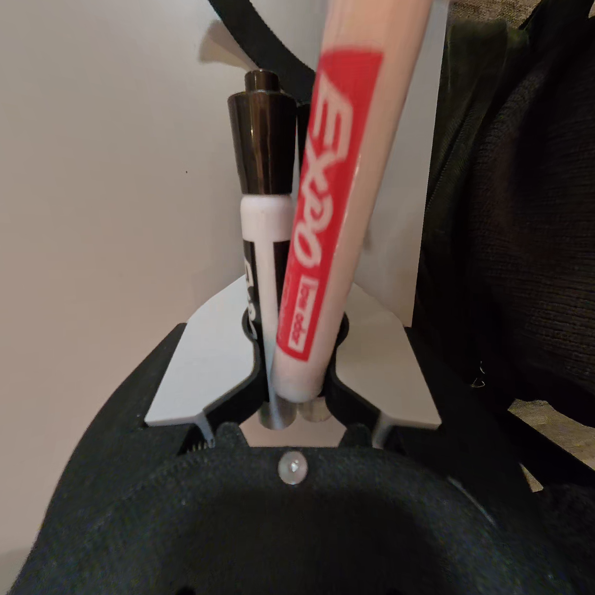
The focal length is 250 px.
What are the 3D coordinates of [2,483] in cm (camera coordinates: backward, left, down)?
(-16.8, 19.8, 12.5)

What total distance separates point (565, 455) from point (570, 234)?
0.872 ft

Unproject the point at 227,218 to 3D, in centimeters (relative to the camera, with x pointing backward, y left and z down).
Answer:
(-16.6, 4.7, -5.2)

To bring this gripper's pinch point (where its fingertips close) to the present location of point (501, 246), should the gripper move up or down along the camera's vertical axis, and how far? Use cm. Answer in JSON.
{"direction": "up", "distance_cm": 3.3}

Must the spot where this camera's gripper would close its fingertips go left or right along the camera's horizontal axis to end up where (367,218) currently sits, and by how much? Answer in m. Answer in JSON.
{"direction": "right", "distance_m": 0.017}

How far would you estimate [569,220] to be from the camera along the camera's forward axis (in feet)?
0.596

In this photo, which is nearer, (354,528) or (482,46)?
(354,528)

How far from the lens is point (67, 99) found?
0.139 metres

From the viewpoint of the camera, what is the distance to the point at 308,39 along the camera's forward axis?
0.155 m

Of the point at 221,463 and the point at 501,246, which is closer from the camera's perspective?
the point at 221,463

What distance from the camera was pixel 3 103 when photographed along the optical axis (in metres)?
0.134

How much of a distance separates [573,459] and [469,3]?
131.5 cm

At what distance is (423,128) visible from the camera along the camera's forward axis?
178 millimetres

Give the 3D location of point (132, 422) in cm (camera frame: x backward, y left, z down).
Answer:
(-6.2, 4.1, 3.1)

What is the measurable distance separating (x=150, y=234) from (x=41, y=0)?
0.407ft

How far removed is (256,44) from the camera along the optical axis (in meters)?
0.148

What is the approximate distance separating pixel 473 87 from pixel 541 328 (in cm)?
23.0

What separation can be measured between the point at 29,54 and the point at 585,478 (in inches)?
21.50

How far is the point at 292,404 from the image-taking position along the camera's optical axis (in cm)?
10.2

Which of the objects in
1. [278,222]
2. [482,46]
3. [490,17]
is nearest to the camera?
[278,222]

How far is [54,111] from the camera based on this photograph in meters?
0.139

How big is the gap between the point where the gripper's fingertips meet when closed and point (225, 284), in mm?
56

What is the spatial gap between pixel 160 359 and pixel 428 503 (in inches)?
3.04

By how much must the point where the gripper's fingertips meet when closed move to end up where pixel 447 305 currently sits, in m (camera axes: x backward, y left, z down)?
(-0.126, -0.164, 0.018)

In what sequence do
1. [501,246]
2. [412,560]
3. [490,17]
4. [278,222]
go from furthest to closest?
[490,17] > [501,246] > [278,222] > [412,560]

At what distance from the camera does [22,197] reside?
0.469ft

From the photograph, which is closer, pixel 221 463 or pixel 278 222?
pixel 221 463
